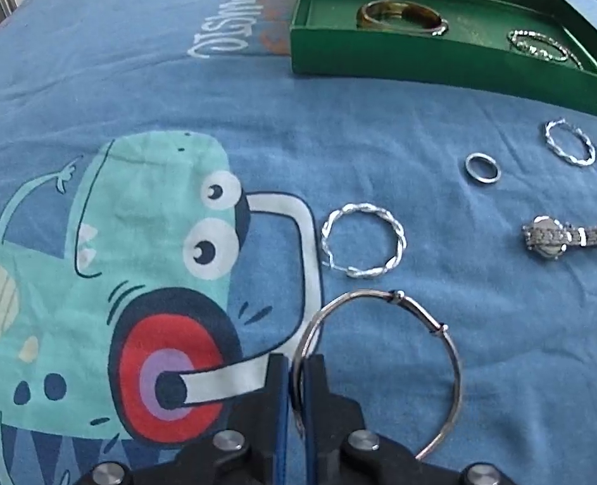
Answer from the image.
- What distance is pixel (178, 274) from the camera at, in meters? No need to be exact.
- 0.18 meters
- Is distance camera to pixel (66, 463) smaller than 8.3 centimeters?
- no
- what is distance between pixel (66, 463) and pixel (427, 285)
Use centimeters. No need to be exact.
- 18 centimeters
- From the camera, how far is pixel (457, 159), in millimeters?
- 200 millimeters
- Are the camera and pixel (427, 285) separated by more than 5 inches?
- yes
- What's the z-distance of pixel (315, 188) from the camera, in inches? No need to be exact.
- 8 inches
